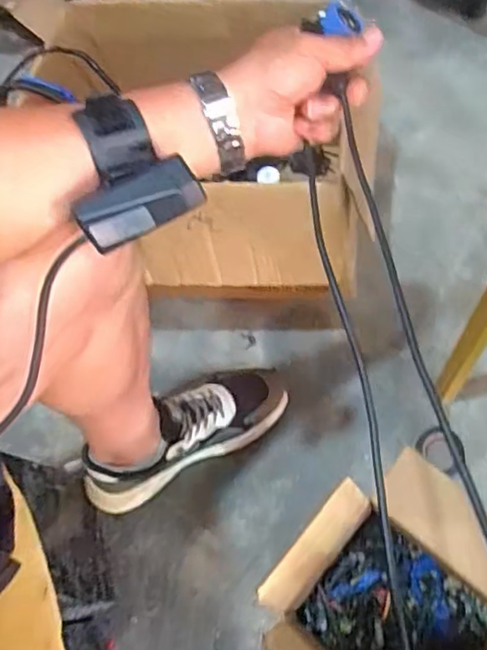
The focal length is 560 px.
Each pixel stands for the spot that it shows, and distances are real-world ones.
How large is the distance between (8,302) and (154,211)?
113 millimetres

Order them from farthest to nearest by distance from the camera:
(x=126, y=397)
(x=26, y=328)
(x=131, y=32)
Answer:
(x=131, y=32), (x=126, y=397), (x=26, y=328)

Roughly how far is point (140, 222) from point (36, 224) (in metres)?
0.06

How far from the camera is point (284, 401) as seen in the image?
772 millimetres

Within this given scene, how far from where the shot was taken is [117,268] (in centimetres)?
43.5

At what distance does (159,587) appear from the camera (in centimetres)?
74.7

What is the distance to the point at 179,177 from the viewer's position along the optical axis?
33.8 cm

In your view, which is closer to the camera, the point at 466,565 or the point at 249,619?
the point at 466,565

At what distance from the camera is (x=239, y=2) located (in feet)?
2.39

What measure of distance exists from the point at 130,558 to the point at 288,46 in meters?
0.63

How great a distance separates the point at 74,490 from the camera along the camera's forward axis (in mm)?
766

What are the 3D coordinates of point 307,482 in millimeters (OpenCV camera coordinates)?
(93, 197, 756)

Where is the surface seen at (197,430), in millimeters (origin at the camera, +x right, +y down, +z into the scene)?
(-43, 120, 733)

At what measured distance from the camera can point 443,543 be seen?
59.9 centimetres

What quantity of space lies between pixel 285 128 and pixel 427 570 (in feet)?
1.77

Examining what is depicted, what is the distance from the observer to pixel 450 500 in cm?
61.1

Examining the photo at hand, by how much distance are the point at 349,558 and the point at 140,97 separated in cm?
55.2

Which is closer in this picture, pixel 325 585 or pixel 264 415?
pixel 325 585

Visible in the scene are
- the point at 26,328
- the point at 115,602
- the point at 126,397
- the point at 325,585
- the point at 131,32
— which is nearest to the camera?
the point at 26,328

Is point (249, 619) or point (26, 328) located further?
point (249, 619)

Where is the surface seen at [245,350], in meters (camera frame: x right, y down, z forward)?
(0.014, 0.030, 0.851)

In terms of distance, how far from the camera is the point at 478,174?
0.87 metres

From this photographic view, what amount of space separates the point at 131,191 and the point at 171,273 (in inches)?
14.99
